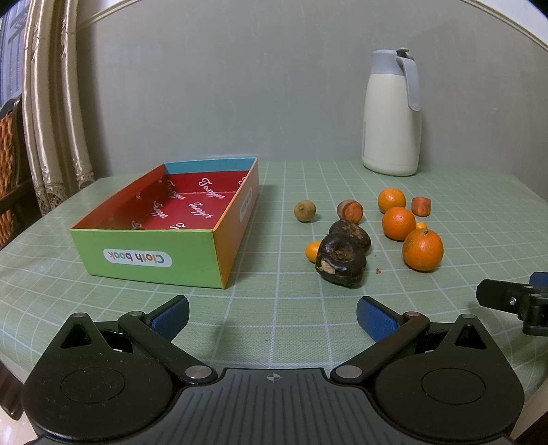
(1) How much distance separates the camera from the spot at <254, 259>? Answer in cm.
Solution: 25.5 cm.
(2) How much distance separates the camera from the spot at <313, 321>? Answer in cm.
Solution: 17.9 cm.
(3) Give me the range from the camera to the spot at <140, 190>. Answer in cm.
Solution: 33.6 cm.
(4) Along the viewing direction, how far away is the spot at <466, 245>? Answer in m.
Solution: 0.250 m.
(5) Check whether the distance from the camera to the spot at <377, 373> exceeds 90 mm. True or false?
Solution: False.
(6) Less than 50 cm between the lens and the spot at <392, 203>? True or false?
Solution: True.
